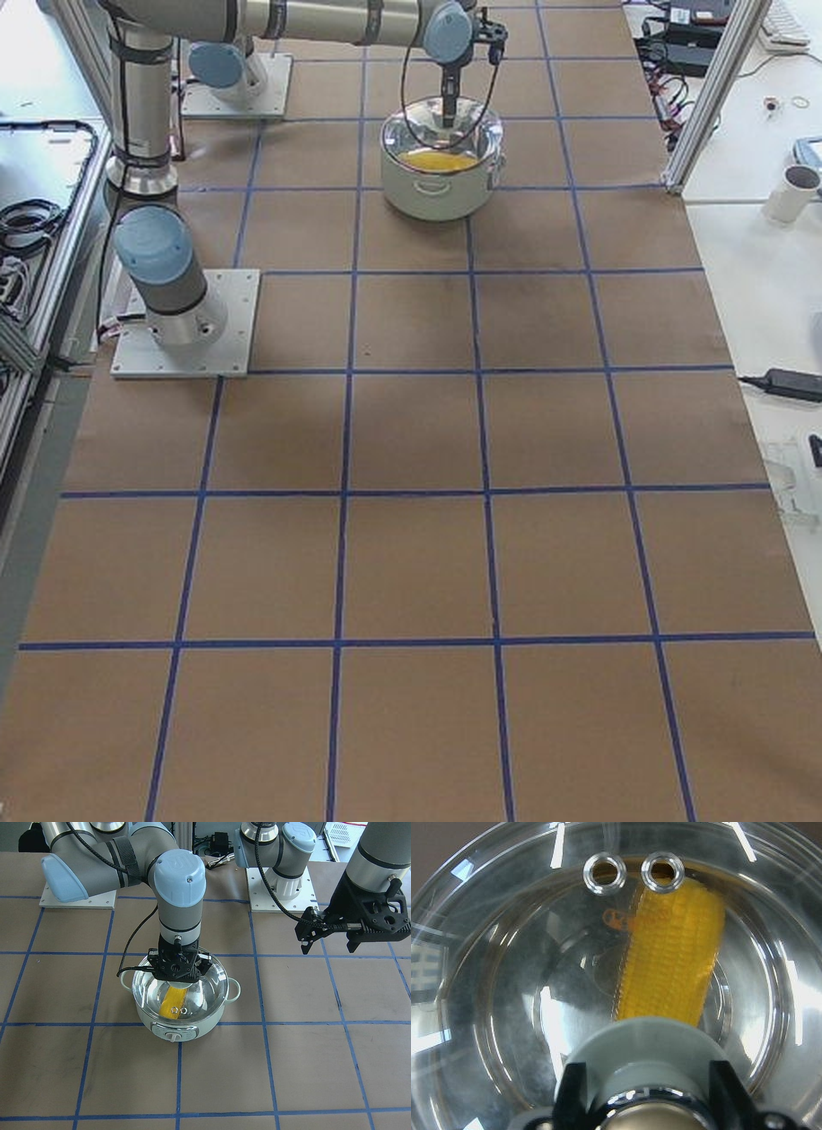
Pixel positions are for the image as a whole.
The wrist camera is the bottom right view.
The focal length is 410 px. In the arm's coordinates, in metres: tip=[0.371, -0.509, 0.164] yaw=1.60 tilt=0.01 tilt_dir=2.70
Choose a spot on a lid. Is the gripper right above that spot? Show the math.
Lid: at (487, 940)
Spot straight below the gripper: (647, 1083)
Gap right in the picture ≈ -0.077 m
Gap up in the picture ≈ 0.051 m
Picture right, in the arm's axes = (cos(yaw), sin(yaw)) = (cos(1.60), sin(1.60)) = (-0.029, 1.000)
Picture up, in the arm's axes = (-sin(yaw), cos(yaw)) = (-1.000, -0.029)
Move = gap right · picture right + gap up · picture up = -0.077 · (-0.029, 1.000) + 0.051 · (-1.000, -0.029) = (-0.049, -0.078) m
New position = tip + move = (0.371, -0.509) + (-0.049, -0.078) = (0.322, -0.587) m
Distance to move = √((-0.049)² + (-0.078)²) = 0.092 m
Lined up (within 0.02 m)? 0.092 ≥ 0.02, so no
